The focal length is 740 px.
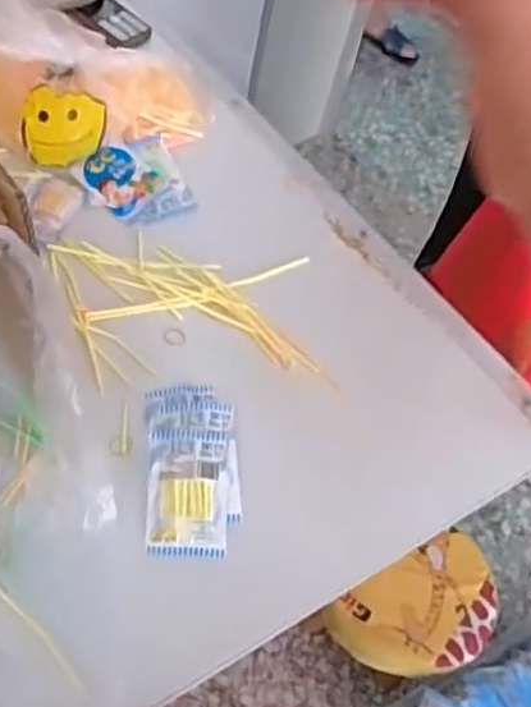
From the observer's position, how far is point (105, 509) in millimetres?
567

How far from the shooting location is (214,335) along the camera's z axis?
27.86 inches

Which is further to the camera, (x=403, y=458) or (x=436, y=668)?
(x=436, y=668)

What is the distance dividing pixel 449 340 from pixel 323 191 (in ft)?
0.731

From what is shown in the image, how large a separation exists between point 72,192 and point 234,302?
0.733 ft

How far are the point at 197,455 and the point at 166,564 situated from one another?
9.5 centimetres

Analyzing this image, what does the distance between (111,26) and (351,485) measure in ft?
2.154

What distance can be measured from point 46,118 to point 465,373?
484 millimetres

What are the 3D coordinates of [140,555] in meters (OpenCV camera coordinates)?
(-0.099, 0.160, 0.564)

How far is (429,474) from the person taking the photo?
2.373ft

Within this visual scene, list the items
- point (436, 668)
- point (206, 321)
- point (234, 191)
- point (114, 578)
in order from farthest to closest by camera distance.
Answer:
point (436, 668), point (234, 191), point (206, 321), point (114, 578)

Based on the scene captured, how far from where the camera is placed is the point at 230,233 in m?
0.796

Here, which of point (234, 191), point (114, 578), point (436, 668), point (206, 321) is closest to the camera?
point (114, 578)

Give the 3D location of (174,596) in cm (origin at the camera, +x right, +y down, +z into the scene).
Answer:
(-7.0, 18.7, 54.7)

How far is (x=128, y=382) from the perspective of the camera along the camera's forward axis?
0.659 m

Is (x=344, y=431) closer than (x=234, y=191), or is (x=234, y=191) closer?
(x=344, y=431)

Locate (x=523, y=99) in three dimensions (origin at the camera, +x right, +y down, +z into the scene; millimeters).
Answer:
(75, -75, 245)

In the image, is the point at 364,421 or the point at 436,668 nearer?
the point at 364,421

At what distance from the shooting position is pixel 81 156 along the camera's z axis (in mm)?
788

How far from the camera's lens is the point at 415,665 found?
3.467ft

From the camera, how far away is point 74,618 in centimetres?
52.3

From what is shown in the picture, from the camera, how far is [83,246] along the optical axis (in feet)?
2.442

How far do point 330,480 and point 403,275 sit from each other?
0.238 m
